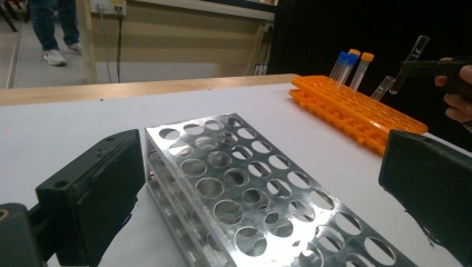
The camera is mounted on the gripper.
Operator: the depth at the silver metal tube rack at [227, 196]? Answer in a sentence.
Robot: I'd say 17 cm.
